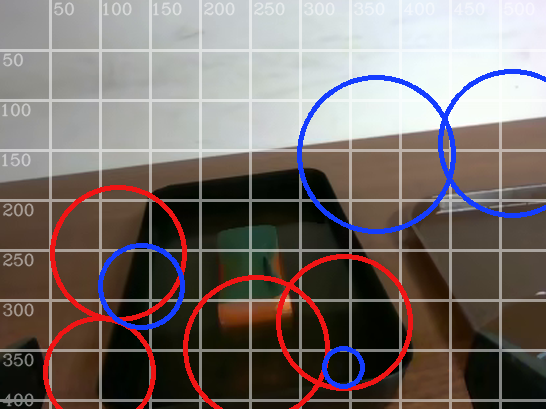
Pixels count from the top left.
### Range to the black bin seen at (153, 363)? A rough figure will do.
30 cm

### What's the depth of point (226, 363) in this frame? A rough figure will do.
30 cm

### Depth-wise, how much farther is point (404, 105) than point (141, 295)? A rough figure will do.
26 cm

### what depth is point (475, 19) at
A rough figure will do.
57 cm

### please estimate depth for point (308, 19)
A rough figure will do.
55 cm

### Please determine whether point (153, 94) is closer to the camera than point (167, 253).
no

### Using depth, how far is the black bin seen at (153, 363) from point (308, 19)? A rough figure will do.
45 cm

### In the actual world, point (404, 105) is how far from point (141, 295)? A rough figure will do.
46 cm

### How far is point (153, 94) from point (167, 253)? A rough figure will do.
26 cm

